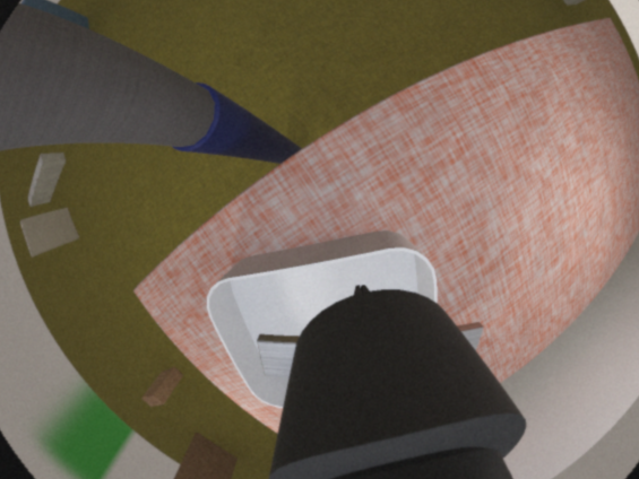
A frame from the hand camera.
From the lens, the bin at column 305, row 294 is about 30.5 cm away.
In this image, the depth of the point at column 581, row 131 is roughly 20.3 cm.
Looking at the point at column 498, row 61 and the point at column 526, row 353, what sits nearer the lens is the point at column 498, row 61.
